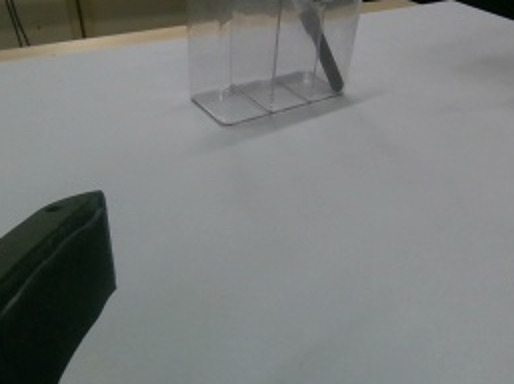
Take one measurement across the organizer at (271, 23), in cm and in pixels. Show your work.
True size ≈ 13.0 cm
Opposite edges: (188, 45), (352, 38)
Size in pixels = √((352 - 188)² + (45 - 38)²) = 164 px
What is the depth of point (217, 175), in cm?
27.8
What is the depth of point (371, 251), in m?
0.234
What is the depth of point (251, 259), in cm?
22.3
